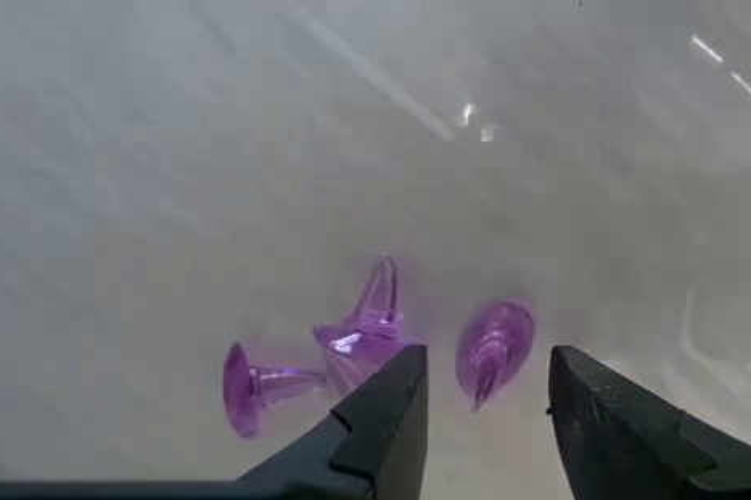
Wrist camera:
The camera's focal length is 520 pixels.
Prompt: the tiny purple trinket @ (496, 338) less than 2 cm from the end effector fingertips
(yes/no)
Response: yes

